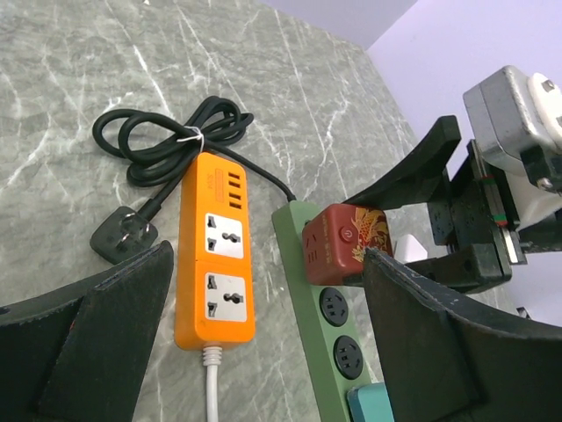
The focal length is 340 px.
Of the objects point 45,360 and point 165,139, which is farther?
point 165,139

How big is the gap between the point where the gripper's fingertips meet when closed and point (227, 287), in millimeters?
117

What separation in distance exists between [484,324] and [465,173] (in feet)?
0.63

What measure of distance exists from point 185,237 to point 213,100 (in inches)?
6.08

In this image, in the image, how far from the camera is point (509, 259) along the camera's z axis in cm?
18.7

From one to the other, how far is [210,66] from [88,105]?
0.17 m

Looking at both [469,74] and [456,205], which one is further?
[469,74]

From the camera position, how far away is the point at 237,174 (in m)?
0.32

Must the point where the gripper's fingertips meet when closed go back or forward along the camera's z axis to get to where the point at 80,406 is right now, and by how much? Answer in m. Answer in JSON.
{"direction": "back", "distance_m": 0.066}

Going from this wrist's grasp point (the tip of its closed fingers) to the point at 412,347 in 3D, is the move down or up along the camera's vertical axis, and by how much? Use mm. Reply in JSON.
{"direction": "down", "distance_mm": 19}

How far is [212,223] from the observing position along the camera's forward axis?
0.27 m

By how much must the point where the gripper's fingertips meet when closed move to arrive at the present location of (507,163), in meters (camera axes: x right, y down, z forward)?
(0.112, -0.041, 0.010)

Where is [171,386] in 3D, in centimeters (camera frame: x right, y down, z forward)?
(-7.3, 11.6, 22.9)

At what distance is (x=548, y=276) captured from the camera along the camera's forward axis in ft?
2.30

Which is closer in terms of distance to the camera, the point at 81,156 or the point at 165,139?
the point at 81,156

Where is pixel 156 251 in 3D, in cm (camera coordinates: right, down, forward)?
(-4.8, 1.5, 13.4)

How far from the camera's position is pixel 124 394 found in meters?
0.11

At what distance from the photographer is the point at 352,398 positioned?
27.2cm

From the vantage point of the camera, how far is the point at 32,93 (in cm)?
25.8

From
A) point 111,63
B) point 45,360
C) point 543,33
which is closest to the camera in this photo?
point 45,360

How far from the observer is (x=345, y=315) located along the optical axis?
32.2 cm

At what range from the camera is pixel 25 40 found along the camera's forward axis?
0.27 metres

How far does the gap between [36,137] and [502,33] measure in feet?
2.71

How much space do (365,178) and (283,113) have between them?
16.9cm

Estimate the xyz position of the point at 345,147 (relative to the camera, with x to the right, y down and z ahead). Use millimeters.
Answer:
(104, -104, 545)

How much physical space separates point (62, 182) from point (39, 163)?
1.9cm

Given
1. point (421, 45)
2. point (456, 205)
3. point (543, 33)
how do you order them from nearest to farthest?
point (456, 205)
point (543, 33)
point (421, 45)
